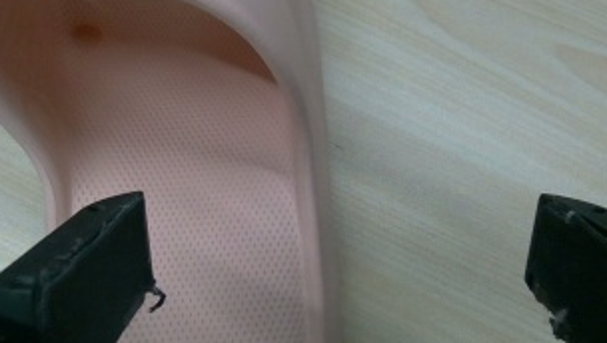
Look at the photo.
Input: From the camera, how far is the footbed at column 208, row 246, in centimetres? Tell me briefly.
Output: Looking through the camera, the footbed at column 208, row 246 is about 14 centimetres away.
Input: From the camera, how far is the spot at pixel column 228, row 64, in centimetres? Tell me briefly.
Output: Looking through the camera, the spot at pixel column 228, row 64 is about 16 centimetres away.
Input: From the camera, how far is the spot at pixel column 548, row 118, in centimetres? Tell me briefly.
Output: Looking through the camera, the spot at pixel column 548, row 118 is about 18 centimetres away.
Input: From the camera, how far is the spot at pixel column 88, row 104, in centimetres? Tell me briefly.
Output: Looking through the camera, the spot at pixel column 88, row 104 is about 15 centimetres away.
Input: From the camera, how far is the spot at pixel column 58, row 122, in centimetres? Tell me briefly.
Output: Looking through the camera, the spot at pixel column 58, row 122 is about 14 centimetres away.
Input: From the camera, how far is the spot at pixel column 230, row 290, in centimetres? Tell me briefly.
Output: Looking through the camera, the spot at pixel column 230, row 290 is about 14 centimetres away.
